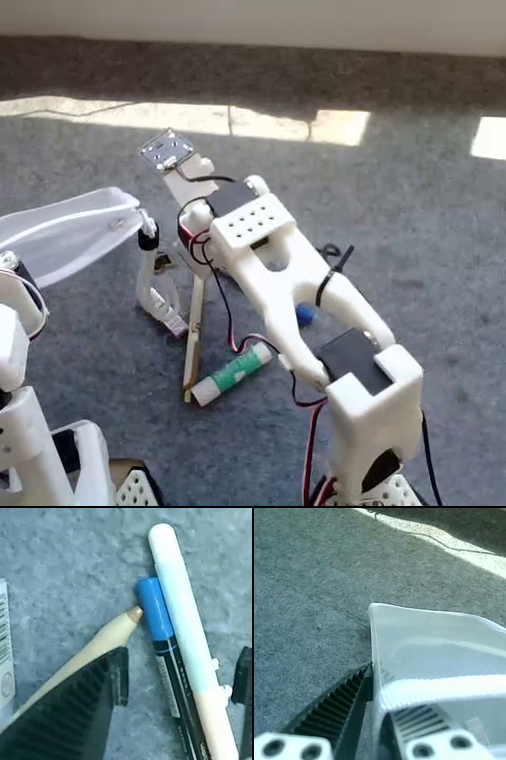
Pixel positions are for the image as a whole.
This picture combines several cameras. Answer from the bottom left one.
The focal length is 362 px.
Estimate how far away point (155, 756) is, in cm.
16.8
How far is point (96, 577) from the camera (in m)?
0.155
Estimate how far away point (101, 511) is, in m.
0.152
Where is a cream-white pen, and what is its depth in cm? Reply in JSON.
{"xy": [180, 593], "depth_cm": 14.9}
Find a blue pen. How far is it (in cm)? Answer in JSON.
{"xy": [155, 617], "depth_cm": 15.1}
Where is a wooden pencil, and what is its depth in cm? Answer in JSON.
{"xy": [106, 639], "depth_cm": 15.3}
